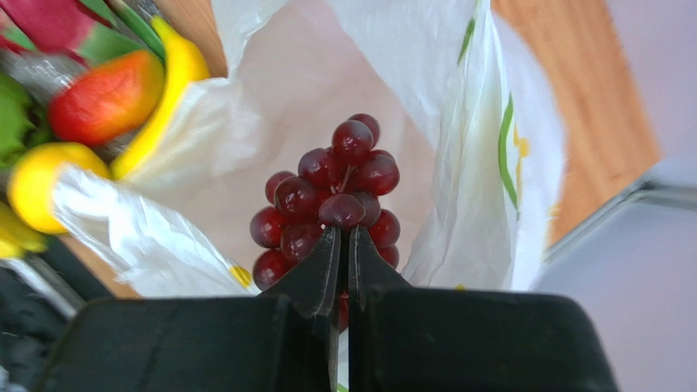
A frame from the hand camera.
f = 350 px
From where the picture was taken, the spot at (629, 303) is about 43.8 cm away.
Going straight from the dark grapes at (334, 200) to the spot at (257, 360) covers 11.6 cm.
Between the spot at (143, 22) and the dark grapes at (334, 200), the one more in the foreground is the dark grapes at (334, 200).
